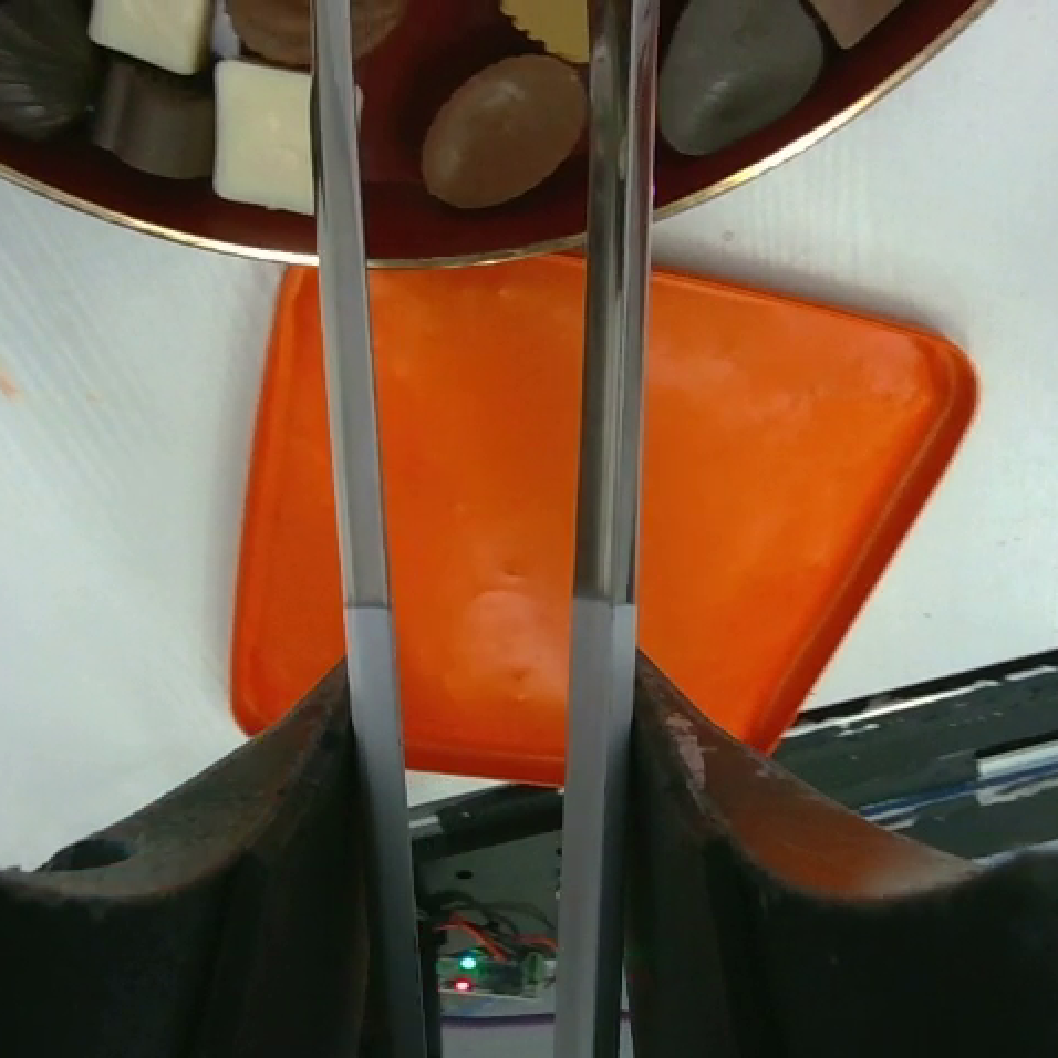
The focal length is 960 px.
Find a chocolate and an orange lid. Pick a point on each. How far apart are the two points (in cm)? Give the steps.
Chocolate: at (510, 120), depth ≈ 19.1 cm
Orange lid: at (808, 399), depth ≈ 25.8 cm
Gap in the image plane ≈ 9.3 cm
Depth gap = 25.8 - 19.1 = 6.7 cm
Distance = sqrt(gap in the image plane^2 + depth gap^2) = sqrt(9.3^2 + 6.7^2) = 11.5 cm
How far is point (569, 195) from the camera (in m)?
0.20
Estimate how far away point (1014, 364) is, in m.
0.26
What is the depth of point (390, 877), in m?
0.11
